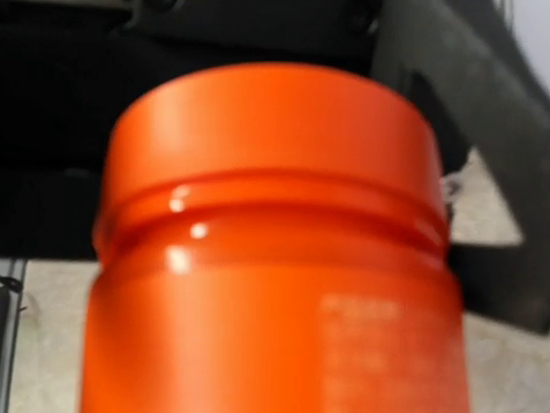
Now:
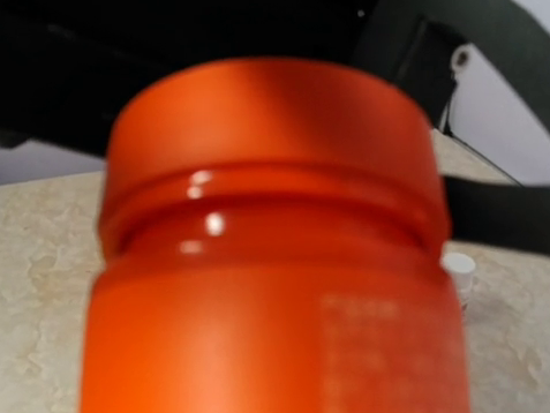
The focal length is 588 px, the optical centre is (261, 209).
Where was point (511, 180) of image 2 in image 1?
out of view
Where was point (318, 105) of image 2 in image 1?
moved
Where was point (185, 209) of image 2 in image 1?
moved
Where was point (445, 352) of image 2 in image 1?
on the gripper
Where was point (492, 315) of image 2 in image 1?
out of view
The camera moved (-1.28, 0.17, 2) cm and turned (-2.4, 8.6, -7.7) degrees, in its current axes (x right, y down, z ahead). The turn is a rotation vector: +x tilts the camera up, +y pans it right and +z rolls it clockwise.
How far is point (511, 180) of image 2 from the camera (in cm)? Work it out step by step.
Same point in image 1: out of view, so can't triangulate
Depth by eye ≈ 74.2 cm
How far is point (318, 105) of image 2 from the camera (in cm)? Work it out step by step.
Same point in image 1: it moved, so can't triangulate
Depth by eye ≈ 6.7 cm
